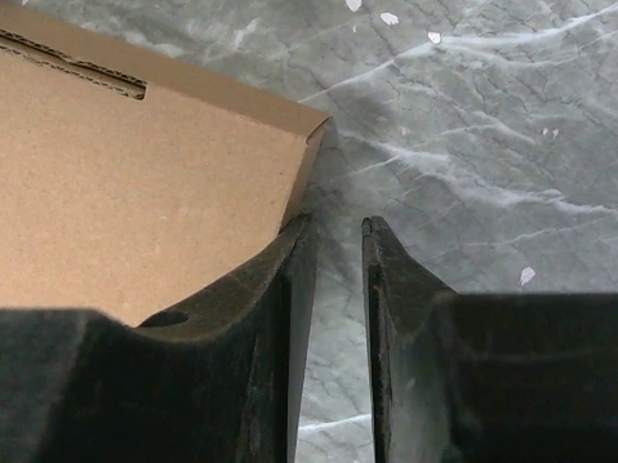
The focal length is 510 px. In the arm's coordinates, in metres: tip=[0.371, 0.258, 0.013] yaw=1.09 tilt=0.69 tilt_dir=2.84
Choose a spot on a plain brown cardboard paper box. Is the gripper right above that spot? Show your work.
Plain brown cardboard paper box: at (88, 195)
Going straight down, the gripper lands at: (349, 216)
Error right in the image ≈ -0.060 m
Error up in the image ≈ 0.014 m
Image right, in the arm's axes = (cos(yaw), sin(yaw)) = (cos(1.09), sin(1.09)) = (0.462, 0.887)
Image up, in the arm's axes = (-sin(yaw), cos(yaw)) = (-0.887, 0.462)
Move = error right × image right + error up × image up = -0.060 × (0.462, 0.887) + 0.014 × (-0.887, 0.462) = (-0.040, -0.047) m
Goal = tip + move = (0.371, 0.258) + (-0.040, -0.047) = (0.331, 0.211) m
Distance to move = √((-0.040)² + (-0.047)²) = 0.062 m
Lined up (within 0.02 m)? 0.062 ≥ 0.02, so no
